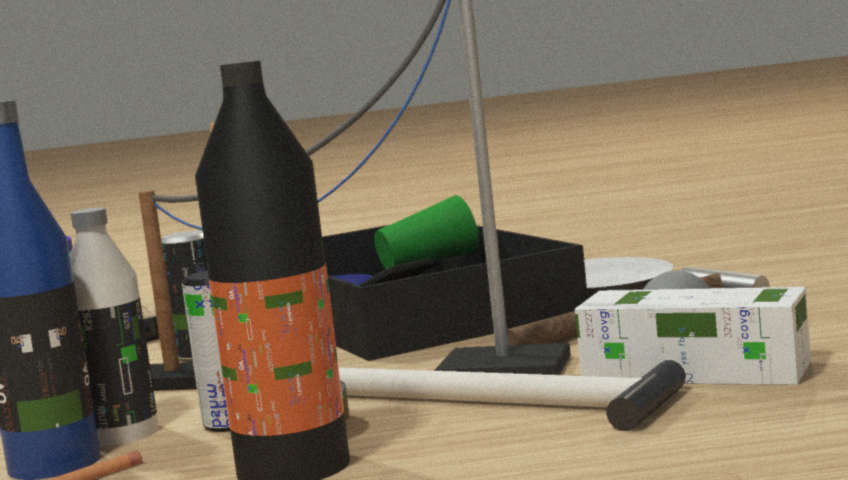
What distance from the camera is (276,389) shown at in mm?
978

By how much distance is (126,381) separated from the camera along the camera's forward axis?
1145 mm

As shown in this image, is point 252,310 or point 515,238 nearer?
point 252,310

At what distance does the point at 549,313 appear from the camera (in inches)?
56.12

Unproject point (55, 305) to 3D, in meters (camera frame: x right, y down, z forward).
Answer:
(-0.293, 0.052, 1.067)

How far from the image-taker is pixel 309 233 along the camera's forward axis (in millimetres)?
981

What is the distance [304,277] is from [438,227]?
61.0cm

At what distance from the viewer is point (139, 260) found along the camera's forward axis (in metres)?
2.203

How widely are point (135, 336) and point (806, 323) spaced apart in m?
0.575

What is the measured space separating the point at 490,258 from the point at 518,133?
103.69 inches

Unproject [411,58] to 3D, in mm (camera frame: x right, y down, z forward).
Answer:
(-11, -165, 1217)

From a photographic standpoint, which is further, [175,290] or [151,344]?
[151,344]

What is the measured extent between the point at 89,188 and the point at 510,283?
8.015 ft

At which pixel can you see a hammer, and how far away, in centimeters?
(527, 389), 111.5 centimeters

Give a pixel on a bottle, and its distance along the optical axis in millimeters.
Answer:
[112, 333], 1136 millimeters

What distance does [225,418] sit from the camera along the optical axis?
3.753 feet

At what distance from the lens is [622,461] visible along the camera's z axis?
961 mm

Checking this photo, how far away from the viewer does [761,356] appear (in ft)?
3.628
